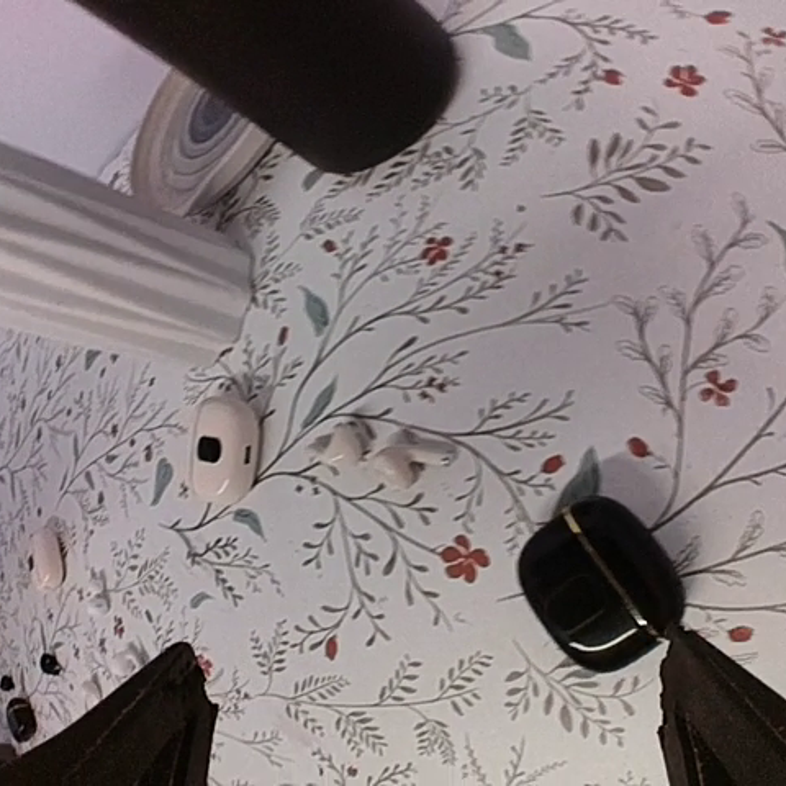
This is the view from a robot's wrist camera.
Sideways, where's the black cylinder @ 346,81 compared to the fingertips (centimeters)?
Left by 3.3 centimeters
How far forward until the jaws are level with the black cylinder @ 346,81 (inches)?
Around 6.9 inches
